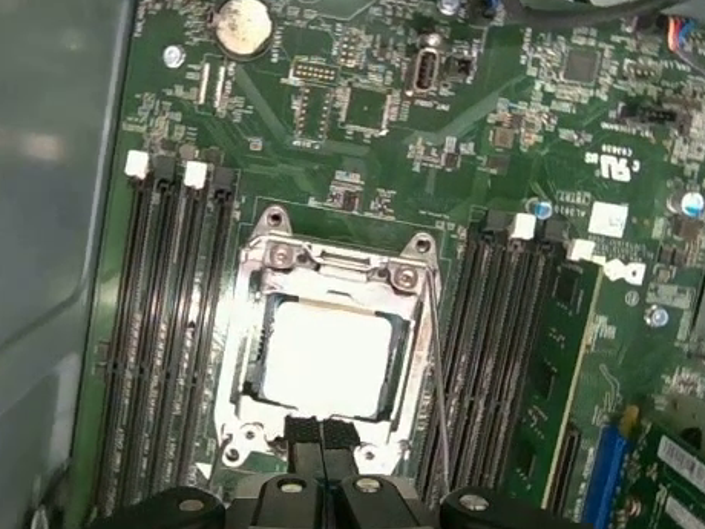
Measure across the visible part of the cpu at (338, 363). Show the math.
Physical size: about 4.6 cm
Opposite edges: (265, 351), (386, 371)
Size in pixels = sqrt((386 - 265)^2 + (371 - 351)^2) = 123 px
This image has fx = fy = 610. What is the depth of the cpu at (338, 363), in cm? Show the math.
Depth = focal length * physical size / size in pixels = 610 * 4.6 / 123 = 22.8 cm
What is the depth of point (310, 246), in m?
0.225
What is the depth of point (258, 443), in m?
0.233
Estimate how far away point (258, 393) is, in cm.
23.1
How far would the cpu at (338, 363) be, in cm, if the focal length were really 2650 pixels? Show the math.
Depth = focal length * physical size / size in pixels = 2650 * 4.6 / 123 = 99.1 cm
